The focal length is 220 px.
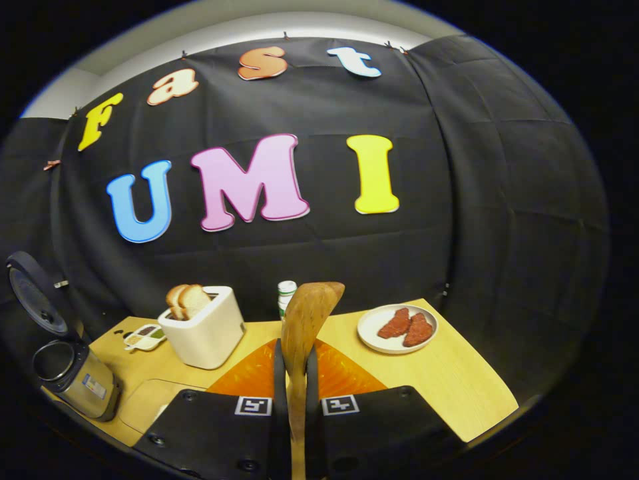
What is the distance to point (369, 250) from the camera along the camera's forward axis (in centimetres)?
72.8

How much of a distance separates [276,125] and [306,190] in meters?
0.285

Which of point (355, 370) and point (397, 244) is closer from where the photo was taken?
point (355, 370)

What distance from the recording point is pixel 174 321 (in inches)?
13.44

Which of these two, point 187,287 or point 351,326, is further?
point 351,326

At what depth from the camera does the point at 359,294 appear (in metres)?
0.749

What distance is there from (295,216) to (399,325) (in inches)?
18.83

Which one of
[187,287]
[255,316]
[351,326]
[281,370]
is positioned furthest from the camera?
[255,316]

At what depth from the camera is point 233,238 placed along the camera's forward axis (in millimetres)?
661

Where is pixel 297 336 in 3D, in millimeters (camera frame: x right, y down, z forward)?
(-11, 59, 104)

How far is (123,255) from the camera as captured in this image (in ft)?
1.948

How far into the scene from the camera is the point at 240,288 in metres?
0.689

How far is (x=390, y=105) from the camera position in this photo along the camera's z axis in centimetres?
66.5

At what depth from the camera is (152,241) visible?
615 millimetres

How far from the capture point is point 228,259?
66.8cm

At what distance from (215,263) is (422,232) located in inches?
30.12

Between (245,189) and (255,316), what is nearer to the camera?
(245,189)

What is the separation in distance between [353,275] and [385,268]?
0.417ft

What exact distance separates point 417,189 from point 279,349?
0.784 meters

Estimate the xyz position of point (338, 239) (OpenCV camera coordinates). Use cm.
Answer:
(6.3, -0.1, 70.8)

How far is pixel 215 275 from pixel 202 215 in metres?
0.244

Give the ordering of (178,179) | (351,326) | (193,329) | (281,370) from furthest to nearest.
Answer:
(178,179) > (351,326) > (193,329) > (281,370)

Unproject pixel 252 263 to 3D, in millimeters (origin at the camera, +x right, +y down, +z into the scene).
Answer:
(-221, 87, 681)
